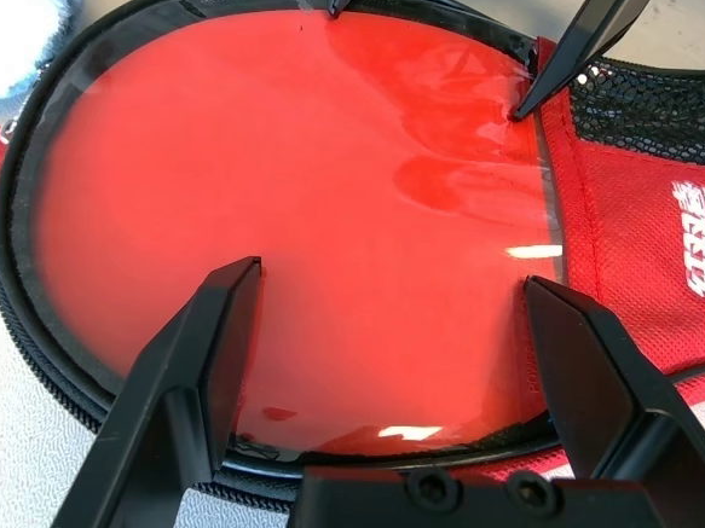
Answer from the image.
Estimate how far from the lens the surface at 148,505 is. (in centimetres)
6.9 centimetres.
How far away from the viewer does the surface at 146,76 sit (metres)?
0.151 metres.
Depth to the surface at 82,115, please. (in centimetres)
14.0 centimetres.
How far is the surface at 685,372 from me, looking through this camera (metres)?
0.136 metres.
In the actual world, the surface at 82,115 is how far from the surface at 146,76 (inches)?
1.0 inches.
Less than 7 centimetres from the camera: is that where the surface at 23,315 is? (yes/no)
No.
